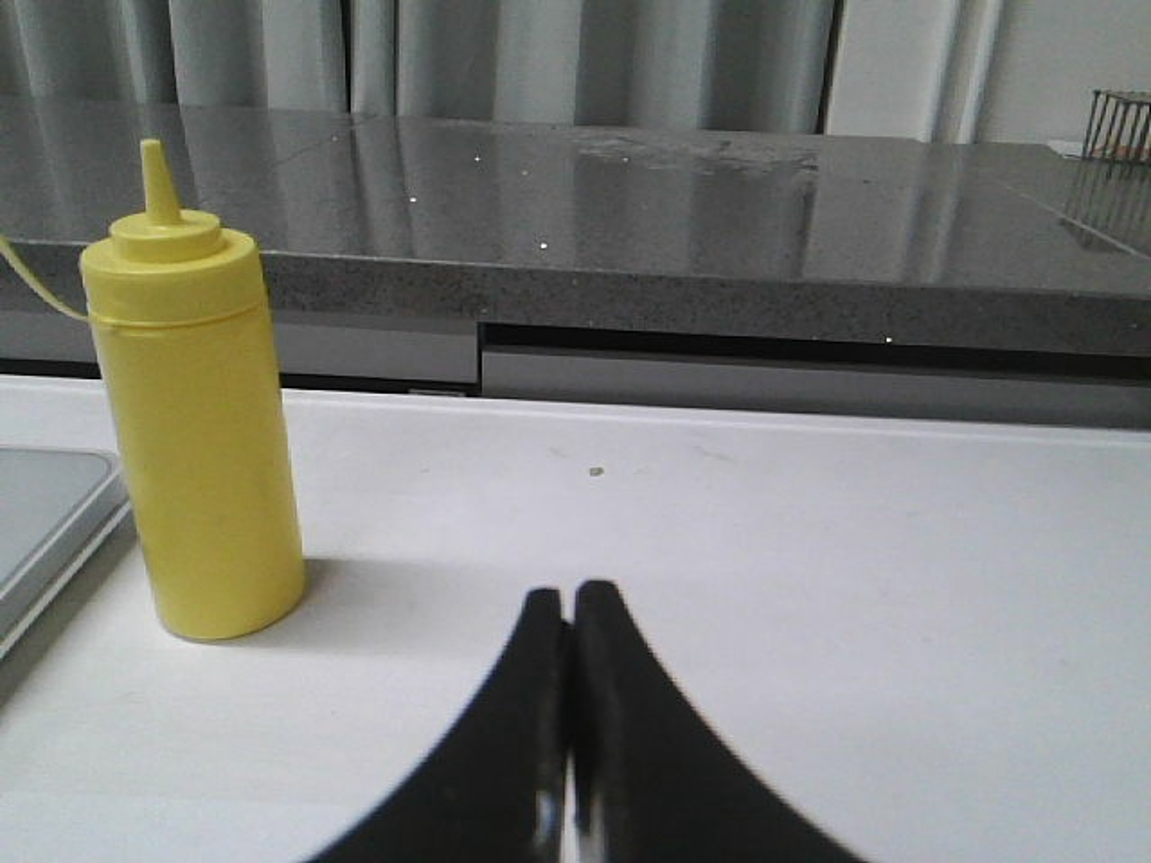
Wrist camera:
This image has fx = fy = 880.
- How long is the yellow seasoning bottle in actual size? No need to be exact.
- 197 millimetres
